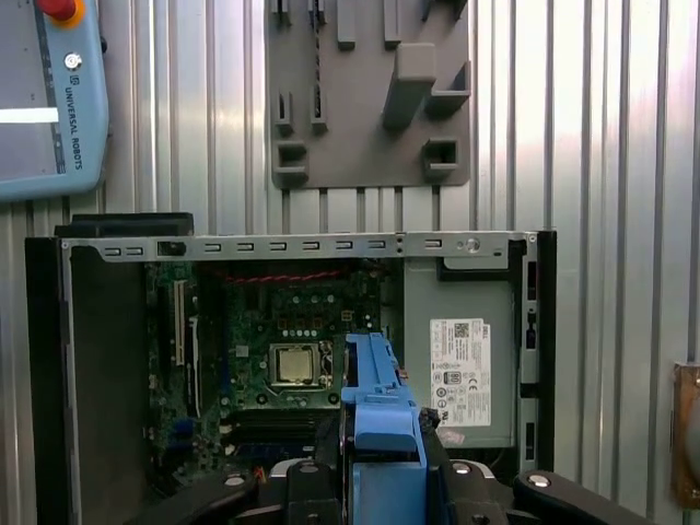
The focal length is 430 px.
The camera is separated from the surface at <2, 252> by 18.2 inches.
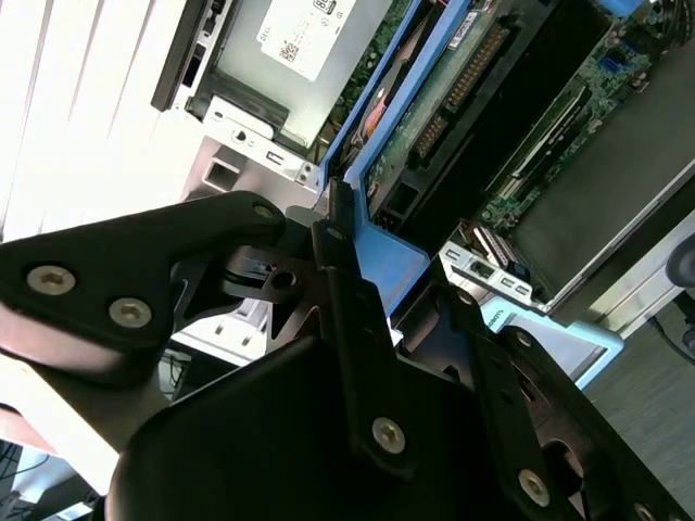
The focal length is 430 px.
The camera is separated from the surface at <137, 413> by 2.6 inches.
